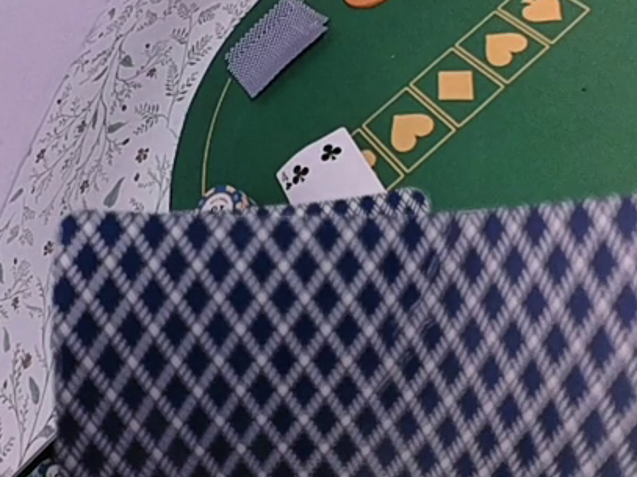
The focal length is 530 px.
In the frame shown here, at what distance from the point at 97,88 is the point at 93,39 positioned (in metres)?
0.113

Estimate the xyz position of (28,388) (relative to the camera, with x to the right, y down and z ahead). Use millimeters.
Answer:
(-268, 145, 435)

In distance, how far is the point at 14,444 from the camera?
41.8 cm

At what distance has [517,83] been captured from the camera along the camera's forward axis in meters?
0.323

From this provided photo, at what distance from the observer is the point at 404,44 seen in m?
0.378

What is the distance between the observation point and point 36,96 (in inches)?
23.41

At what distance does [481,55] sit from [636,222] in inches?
13.46

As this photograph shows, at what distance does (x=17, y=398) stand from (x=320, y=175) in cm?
35.5

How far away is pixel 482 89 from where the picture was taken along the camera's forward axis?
334mm

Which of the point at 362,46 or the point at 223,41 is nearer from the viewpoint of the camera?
the point at 362,46

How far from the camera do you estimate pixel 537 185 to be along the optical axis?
0.969 ft

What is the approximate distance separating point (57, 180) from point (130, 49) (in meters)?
0.174

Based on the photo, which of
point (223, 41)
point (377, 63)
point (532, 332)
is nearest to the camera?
point (532, 332)

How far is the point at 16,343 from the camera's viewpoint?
467 mm

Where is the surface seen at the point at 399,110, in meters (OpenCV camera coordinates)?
(0.057, -0.088, 0.358)

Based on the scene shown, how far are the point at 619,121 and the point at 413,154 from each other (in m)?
0.134

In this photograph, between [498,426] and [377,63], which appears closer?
[498,426]

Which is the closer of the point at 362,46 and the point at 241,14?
the point at 362,46

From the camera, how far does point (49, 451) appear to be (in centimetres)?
35.5

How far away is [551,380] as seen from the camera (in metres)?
0.041

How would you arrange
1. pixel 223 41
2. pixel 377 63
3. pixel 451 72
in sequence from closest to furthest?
pixel 451 72
pixel 377 63
pixel 223 41

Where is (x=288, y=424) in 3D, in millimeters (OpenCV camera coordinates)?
(-3, 17, 46)

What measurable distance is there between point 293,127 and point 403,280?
0.363 m
